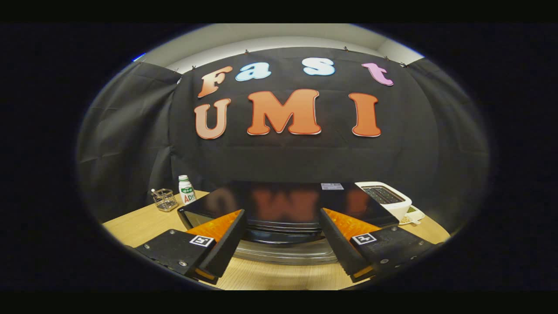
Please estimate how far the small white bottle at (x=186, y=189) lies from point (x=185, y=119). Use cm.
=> 63.3
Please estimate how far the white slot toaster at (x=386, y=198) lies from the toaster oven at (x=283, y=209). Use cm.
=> 28.7
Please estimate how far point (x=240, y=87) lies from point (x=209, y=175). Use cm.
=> 63.1
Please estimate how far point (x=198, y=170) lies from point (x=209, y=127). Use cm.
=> 33.4
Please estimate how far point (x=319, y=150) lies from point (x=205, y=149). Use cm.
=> 65.7
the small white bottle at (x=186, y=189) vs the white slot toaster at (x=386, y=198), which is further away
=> small white bottle
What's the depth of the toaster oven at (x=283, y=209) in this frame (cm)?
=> 20.6
